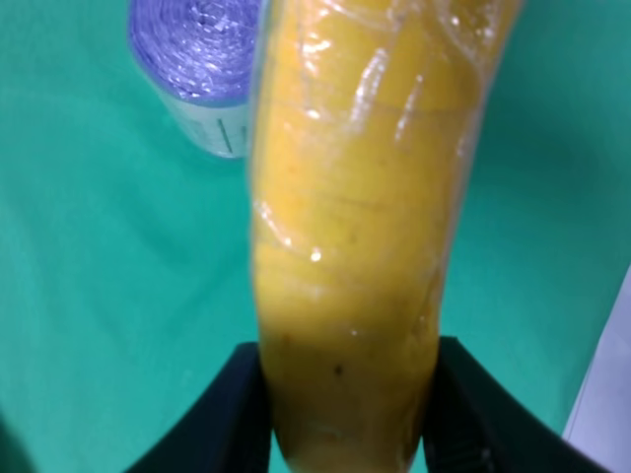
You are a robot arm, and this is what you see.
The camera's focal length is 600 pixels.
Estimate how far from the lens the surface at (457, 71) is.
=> 9.4 cm
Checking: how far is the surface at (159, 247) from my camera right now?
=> 31.1 cm
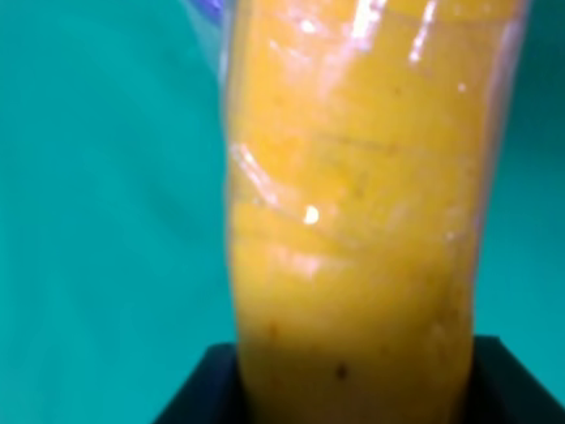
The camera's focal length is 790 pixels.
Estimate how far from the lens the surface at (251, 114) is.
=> 10.4 cm
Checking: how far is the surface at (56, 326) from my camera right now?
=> 31.5 cm
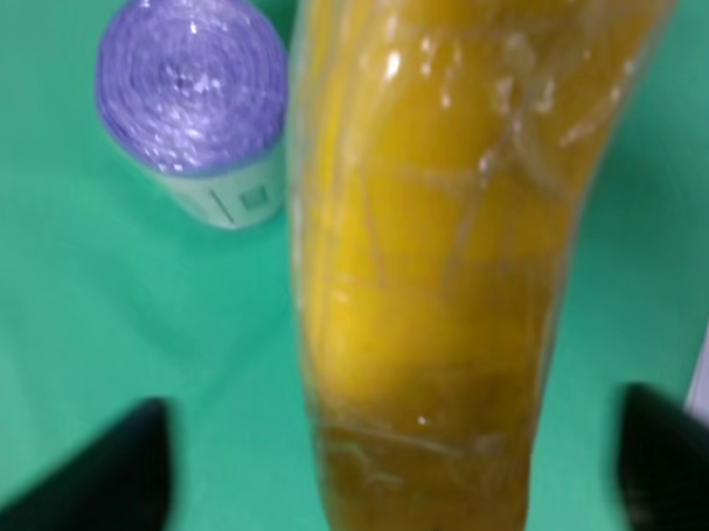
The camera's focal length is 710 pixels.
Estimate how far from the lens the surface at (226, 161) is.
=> 21.5 cm
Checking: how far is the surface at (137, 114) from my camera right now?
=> 21.2 cm
